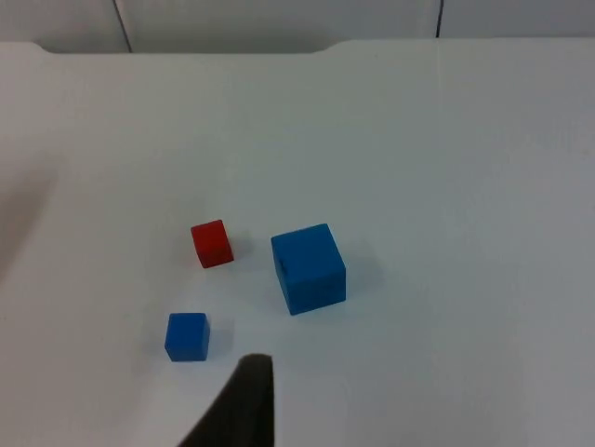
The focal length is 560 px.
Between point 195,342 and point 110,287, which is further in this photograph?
point 110,287

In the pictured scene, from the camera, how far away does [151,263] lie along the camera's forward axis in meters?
0.514

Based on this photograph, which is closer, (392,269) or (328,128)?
(392,269)

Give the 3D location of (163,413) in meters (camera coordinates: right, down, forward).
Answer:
(-0.099, 0.130, 0.425)

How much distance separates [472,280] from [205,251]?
22.8cm

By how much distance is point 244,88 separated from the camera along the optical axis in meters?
0.669

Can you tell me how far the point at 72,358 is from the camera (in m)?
0.458

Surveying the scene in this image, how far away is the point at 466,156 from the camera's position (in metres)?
0.573

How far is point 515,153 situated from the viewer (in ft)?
1.874

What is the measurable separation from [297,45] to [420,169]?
0.915 ft

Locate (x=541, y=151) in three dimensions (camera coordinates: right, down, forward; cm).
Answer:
(24.5, -8.8, 57.1)

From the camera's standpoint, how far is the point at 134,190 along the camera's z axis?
0.573 metres

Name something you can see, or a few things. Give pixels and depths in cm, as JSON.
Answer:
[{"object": "red block", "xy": [212, 244], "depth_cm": 48.8}, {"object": "large blue block", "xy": [309, 267], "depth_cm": 43.9}, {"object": "small blue block", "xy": [186, 335], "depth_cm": 43.3}]

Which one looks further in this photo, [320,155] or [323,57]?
[323,57]

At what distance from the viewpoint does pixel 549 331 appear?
44.6 centimetres

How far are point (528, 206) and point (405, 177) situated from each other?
11.5 cm

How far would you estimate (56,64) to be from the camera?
722 millimetres

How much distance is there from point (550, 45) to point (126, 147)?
0.508 m
